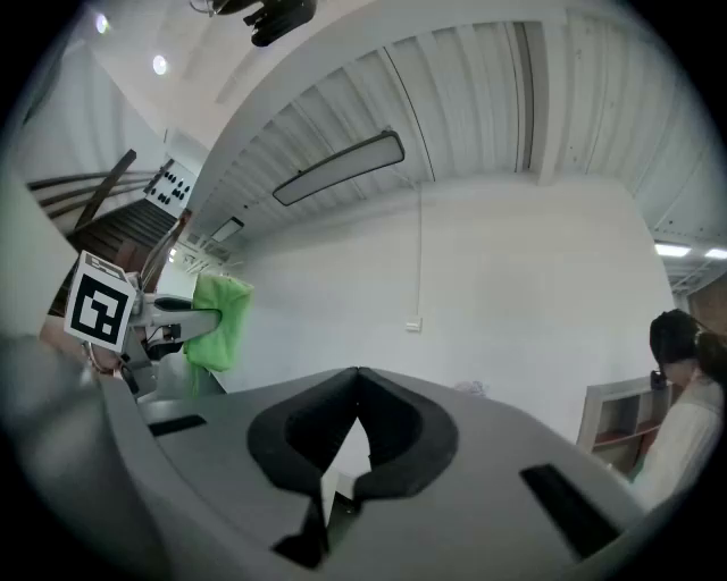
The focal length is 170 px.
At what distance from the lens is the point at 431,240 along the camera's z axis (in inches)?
45.68

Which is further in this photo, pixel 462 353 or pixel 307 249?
pixel 307 249

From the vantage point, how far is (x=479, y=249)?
957mm

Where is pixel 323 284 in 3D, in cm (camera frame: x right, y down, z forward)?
(-33.0, -1.6, 153.2)

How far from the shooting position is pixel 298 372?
4.223 ft

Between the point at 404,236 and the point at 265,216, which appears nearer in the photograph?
the point at 404,236

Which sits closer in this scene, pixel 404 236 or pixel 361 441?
pixel 361 441

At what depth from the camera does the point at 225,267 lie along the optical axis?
351.3 cm

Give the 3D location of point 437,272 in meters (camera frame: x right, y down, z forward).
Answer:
(0.502, -0.085, 1.047)

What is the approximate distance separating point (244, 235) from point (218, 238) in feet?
1.716

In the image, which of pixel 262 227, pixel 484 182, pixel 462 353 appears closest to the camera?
pixel 462 353

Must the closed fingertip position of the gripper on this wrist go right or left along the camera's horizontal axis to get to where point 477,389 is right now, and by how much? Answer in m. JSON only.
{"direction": "right", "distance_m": 0.496}

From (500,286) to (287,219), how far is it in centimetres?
258.6

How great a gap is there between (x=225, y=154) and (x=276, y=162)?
0.621m

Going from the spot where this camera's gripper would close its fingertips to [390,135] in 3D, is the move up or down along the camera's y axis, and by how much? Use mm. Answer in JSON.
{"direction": "up", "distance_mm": 910}

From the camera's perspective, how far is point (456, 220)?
111.4 cm

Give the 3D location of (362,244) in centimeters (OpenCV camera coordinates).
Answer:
(2.8, -36.3, 147.4)

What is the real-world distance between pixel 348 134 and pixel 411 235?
3.214 ft

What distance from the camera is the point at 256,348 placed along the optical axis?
5.574 ft

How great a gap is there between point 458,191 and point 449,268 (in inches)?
28.82

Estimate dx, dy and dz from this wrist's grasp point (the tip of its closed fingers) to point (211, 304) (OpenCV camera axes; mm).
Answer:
(-191, -28, 82)

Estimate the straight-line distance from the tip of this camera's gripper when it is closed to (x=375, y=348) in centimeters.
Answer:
102.0

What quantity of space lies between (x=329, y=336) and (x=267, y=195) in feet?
6.330

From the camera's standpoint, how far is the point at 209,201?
207.4cm

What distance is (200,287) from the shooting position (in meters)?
0.178

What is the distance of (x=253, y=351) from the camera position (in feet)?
5.609

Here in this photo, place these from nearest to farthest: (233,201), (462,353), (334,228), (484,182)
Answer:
1. (462,353)
2. (484,182)
3. (334,228)
4. (233,201)
